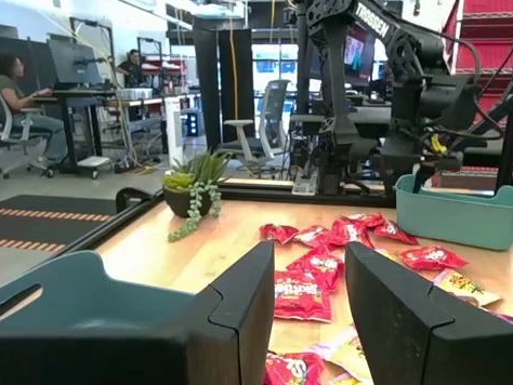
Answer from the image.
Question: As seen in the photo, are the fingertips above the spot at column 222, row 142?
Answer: nope

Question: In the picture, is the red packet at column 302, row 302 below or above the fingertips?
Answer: below

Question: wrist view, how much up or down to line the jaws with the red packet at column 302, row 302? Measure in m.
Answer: down 0.191 metres

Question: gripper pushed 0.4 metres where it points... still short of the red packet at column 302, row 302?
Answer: nope

